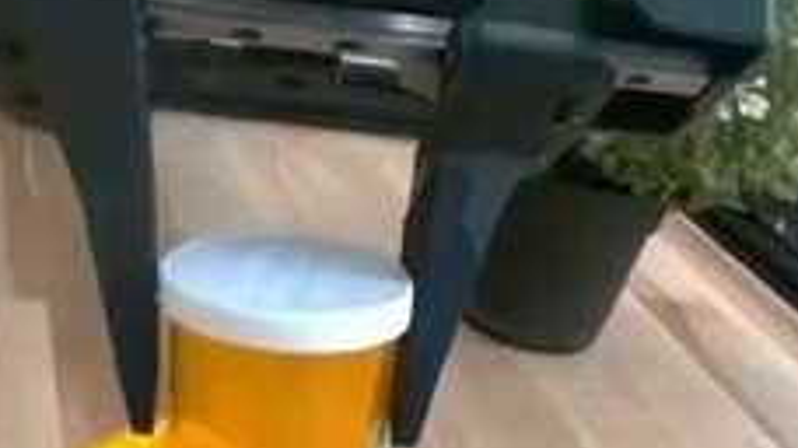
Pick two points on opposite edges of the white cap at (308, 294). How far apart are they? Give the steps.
Physical span ~ 4.3 cm
Edge pixels: (162, 294), (411, 294)
Span in the image = 411 - 162 = 249 px
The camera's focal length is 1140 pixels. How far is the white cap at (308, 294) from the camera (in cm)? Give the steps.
Depth = focal length * physical span / span in the image = 1140 * 4.3 / 249 = 19.7 cm
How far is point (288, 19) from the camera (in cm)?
21.7
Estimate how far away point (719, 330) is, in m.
0.539
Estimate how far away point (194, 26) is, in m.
0.217
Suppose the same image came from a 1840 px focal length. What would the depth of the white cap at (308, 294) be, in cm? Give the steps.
Depth = focal length * physical span / span in the image = 1840 * 4.3 / 249 = 31.8 cm
